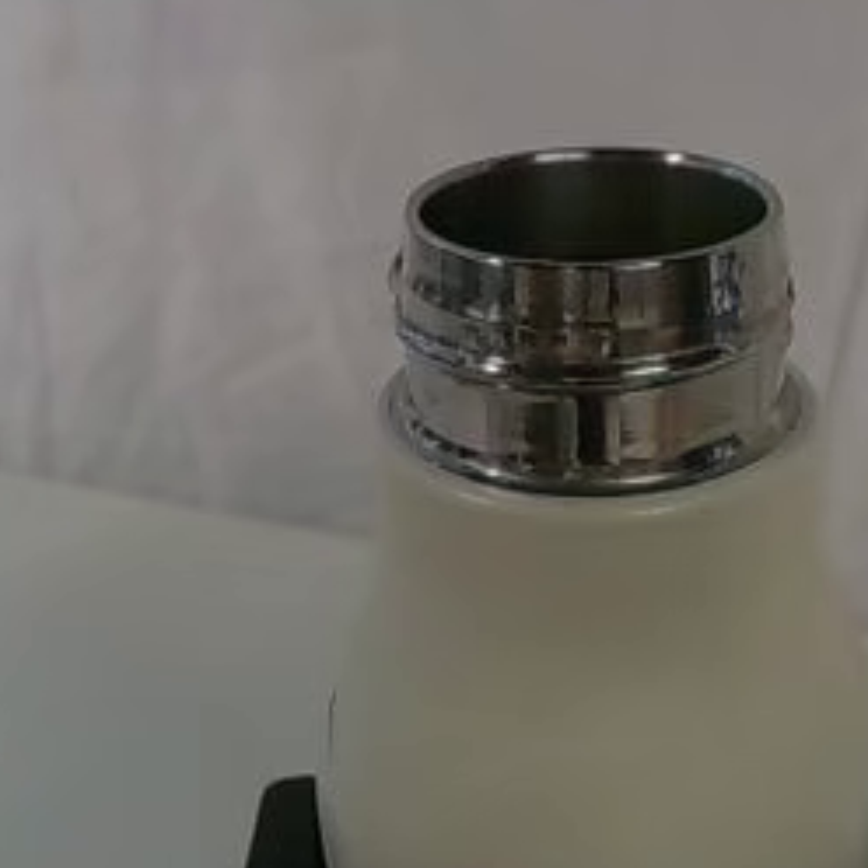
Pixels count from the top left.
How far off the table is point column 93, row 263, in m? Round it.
approximately 0.06 metres
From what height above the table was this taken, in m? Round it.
approximately 0.27 metres
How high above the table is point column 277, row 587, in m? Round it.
approximately 0.00 metres
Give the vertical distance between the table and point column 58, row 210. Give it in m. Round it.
approximately 0.08 metres
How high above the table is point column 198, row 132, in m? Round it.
approximately 0.12 metres
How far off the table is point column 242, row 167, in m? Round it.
approximately 0.11 metres
